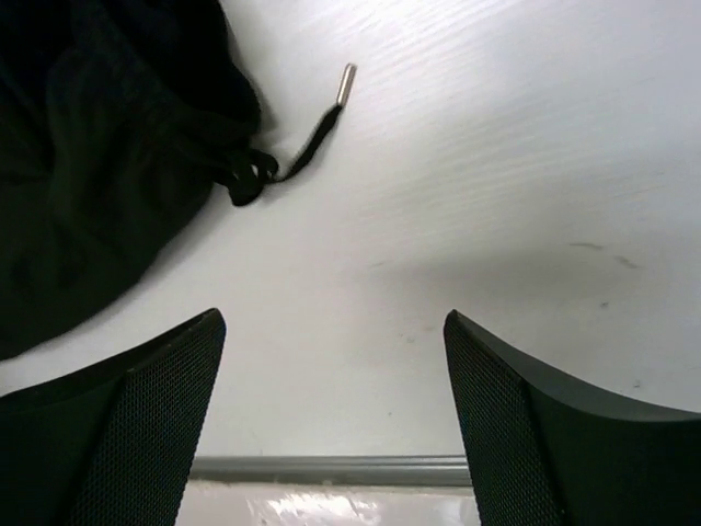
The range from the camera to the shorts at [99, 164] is 263 millimeters.
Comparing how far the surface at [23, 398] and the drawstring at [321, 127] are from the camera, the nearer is the surface at [23, 398].
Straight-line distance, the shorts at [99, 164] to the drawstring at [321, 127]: 142 millimeters.
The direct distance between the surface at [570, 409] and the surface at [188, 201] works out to 252 millimeters.
